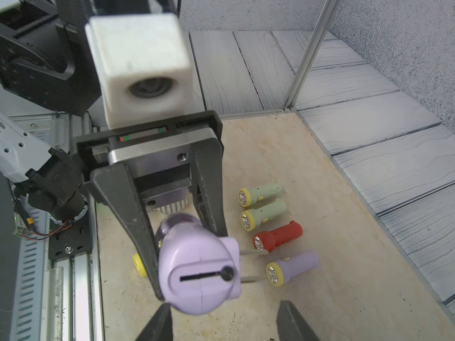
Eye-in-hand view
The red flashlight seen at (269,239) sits 39.7 centimeters from the gripper's fingertips.
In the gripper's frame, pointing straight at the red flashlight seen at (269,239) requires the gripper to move down.
